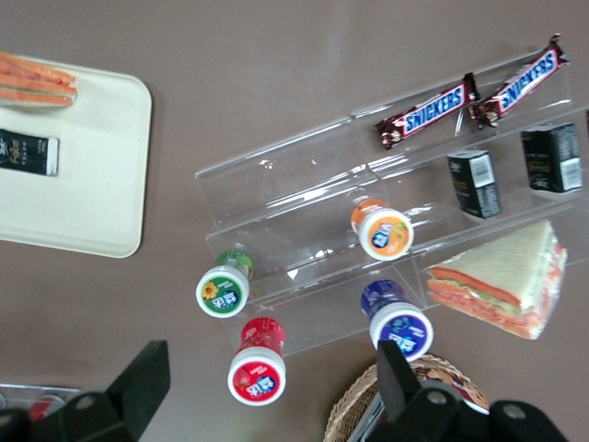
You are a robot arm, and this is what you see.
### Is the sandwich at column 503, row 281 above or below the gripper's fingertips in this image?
The sandwich at column 503, row 281 appears above the gripper's fingertips in the image.

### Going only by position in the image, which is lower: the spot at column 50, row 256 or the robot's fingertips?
The robot's fingertips are lower in the image.

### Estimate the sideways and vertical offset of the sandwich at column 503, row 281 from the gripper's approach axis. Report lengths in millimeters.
It's 194 millimeters right and 21 millimeters down in the gripper's frame.

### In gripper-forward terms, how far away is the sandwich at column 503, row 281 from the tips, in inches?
It's 6.4 inches.

